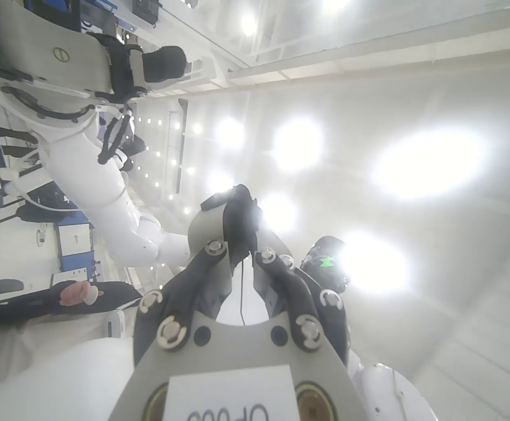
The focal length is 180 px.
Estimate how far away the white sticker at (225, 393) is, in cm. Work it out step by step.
Physical size: about 3.5 cm
Opposite edges: (167, 393), (294, 393)
Apparent size = 294 - 167 = 127 px
Distance from the camera = focal length * physical size / apparent size = 180 * 3.5 / 127 = 5.0 cm
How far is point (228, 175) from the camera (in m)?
5.66
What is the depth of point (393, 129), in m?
3.58
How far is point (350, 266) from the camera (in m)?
0.58
